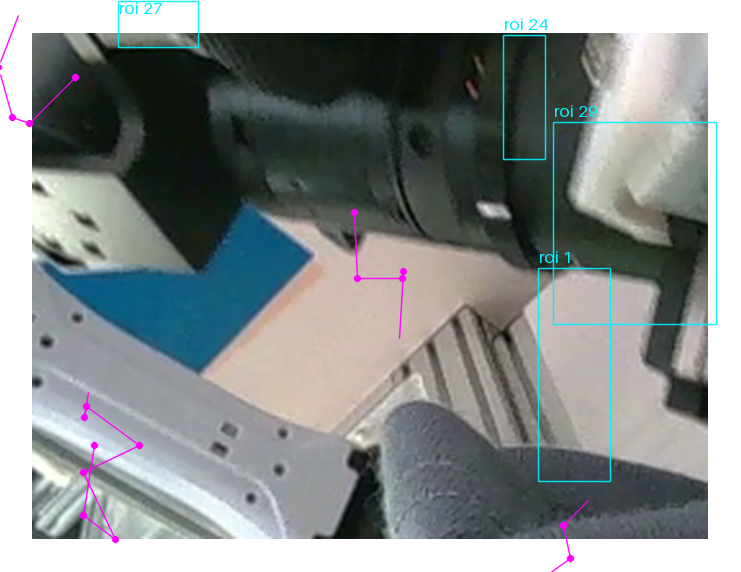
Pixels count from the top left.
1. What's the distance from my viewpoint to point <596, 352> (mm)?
657
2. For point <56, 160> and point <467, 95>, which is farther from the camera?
point <56, 160>
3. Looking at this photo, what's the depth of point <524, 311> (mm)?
758
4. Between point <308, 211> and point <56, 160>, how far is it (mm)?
57
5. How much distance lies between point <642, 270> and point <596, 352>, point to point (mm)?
496
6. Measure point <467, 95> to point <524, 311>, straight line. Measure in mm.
588
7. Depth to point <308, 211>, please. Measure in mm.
219
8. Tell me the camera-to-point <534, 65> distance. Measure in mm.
177
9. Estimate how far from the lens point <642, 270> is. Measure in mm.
174
